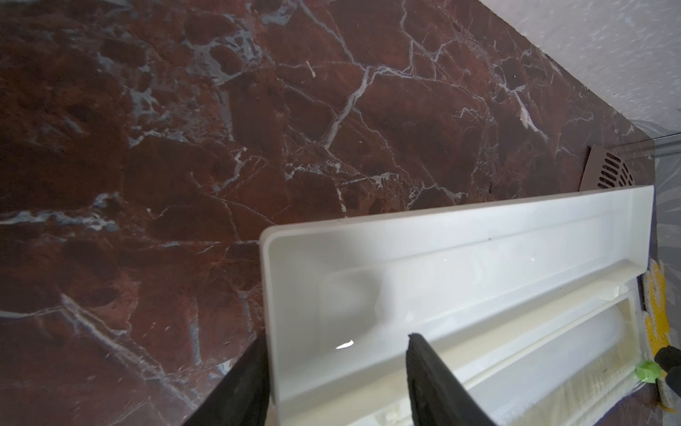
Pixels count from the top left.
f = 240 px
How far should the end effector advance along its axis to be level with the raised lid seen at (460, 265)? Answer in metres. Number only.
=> 0.036
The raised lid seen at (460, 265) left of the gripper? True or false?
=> False
